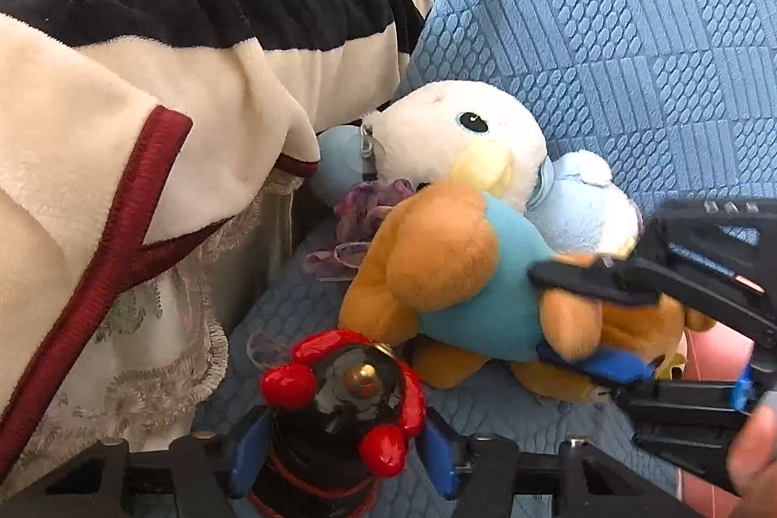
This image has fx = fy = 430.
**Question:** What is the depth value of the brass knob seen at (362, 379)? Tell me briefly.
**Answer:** 128mm or so.

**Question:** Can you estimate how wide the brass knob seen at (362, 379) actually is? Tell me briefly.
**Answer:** Roughly 11mm.

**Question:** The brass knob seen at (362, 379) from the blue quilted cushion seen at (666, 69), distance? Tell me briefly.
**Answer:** About 340mm apart.

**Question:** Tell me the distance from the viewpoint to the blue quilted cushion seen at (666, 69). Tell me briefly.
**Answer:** Somewhere near 216mm.

